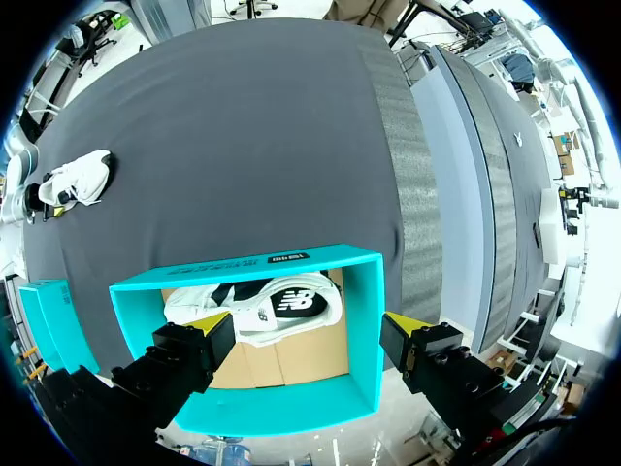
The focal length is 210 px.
<question>Which object has the greater depth, pixel (289, 185) or pixel (426, 107)? Use a full sentence.</question>
<answer>Seen from the camera, of pixel (289, 185) and pixel (426, 107) the further one is pixel (426, 107).</answer>
<question>In this picture, how far from the camera is pixel (178, 221)? Use a full sentence.</question>
<answer>In camera coordinates, pixel (178, 221) has a depth of 31cm.</answer>
<question>Measure how far pixel (284, 124) and pixel (426, 107) are from each other. Use a full sentence.</question>
<answer>The Euclidean distance from pixel (284, 124) to pixel (426, 107) measures 72cm.</answer>
<question>How far away from the viewer does pixel (322, 115) sit? Use a full sentence.</question>
<answer>The camera sees pixel (322, 115) at a depth of 35cm.</answer>
